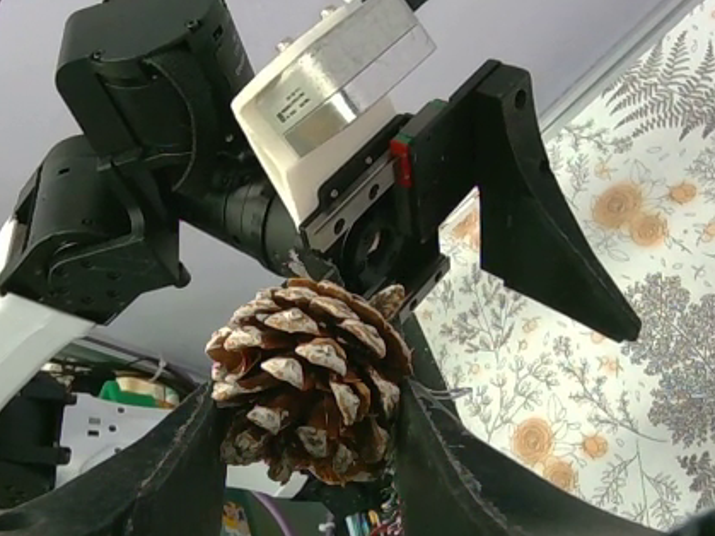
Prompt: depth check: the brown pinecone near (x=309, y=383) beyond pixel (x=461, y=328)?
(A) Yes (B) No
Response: (B) No

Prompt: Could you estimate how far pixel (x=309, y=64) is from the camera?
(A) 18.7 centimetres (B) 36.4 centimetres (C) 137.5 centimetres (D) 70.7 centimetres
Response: (A) 18.7 centimetres

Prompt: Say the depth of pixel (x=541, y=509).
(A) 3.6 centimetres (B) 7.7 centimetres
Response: (B) 7.7 centimetres

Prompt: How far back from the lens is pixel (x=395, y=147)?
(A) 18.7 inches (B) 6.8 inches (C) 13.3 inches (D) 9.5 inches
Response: (D) 9.5 inches

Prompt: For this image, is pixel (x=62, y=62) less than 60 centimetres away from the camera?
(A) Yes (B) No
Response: (A) Yes

